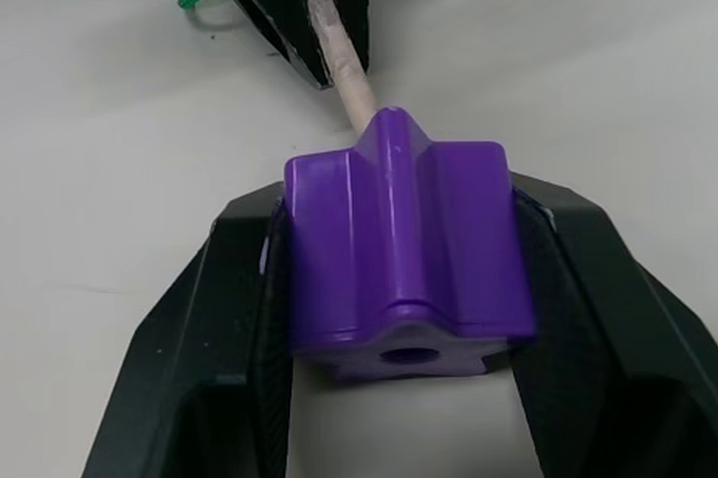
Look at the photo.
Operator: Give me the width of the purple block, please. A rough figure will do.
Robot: Roughly 3 cm
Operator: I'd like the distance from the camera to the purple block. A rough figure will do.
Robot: Roughly 7 cm
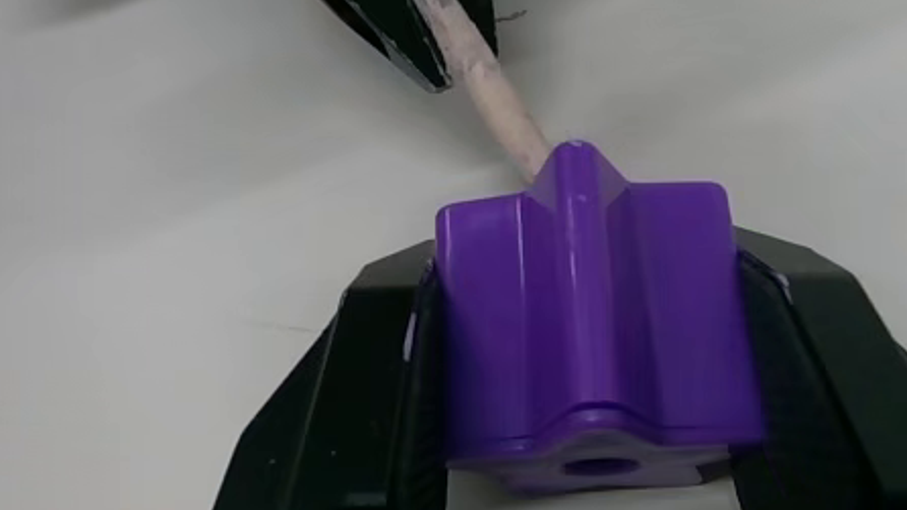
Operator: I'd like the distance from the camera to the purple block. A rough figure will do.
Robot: Roughly 7 cm
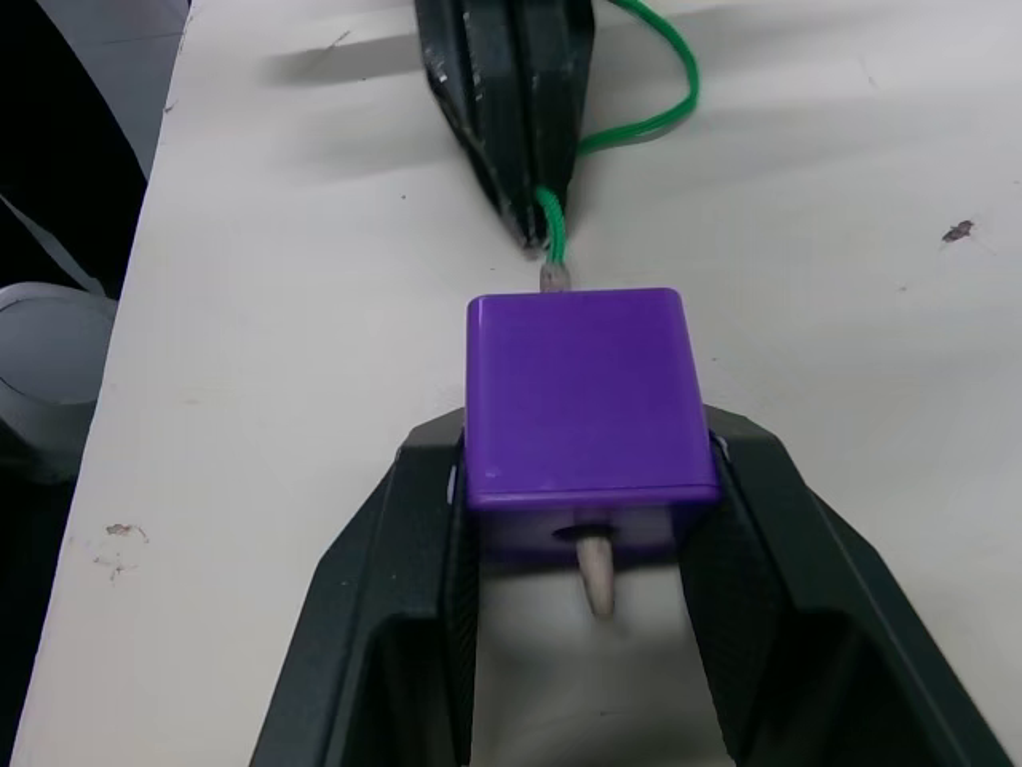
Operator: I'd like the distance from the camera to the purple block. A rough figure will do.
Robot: Roughly 7 cm
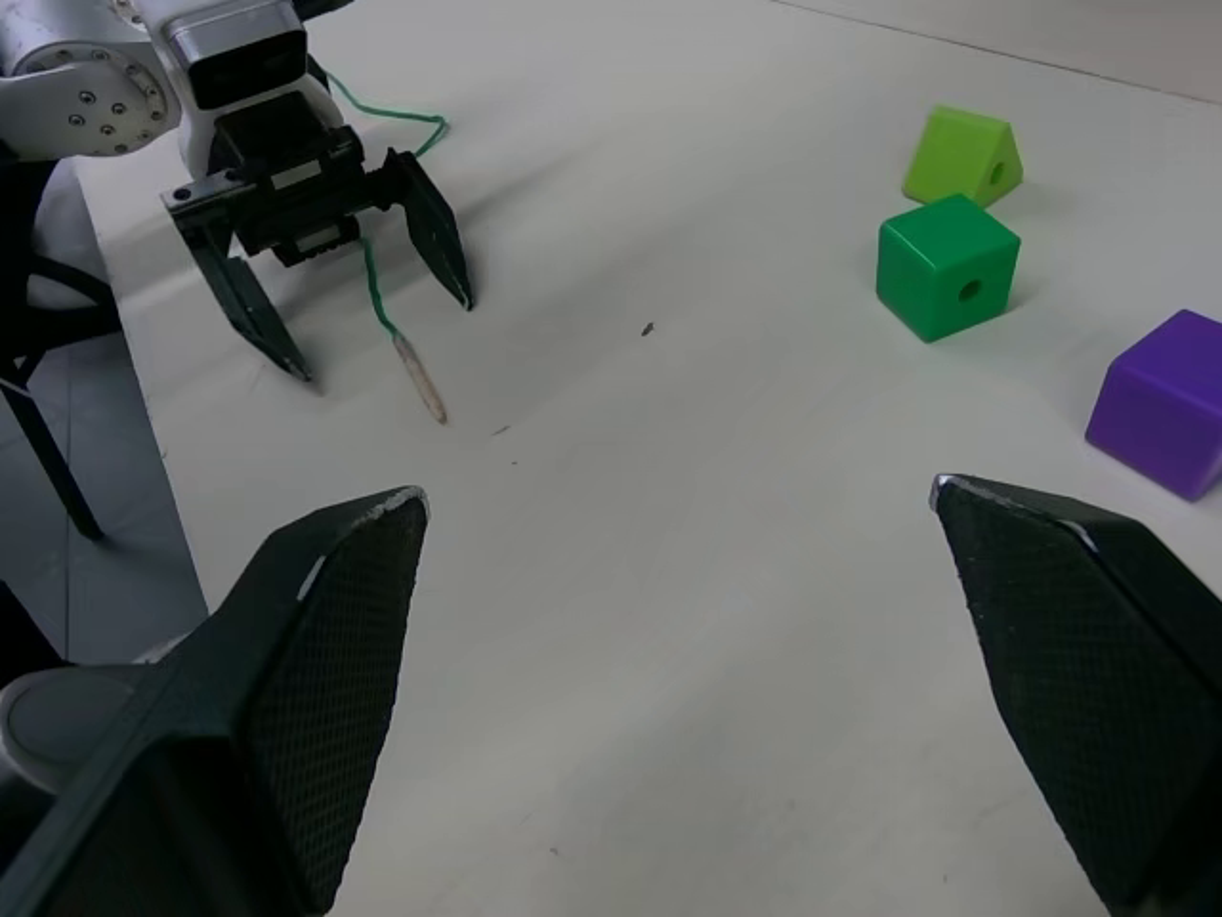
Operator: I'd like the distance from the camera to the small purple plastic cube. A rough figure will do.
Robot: Roughly 17 cm
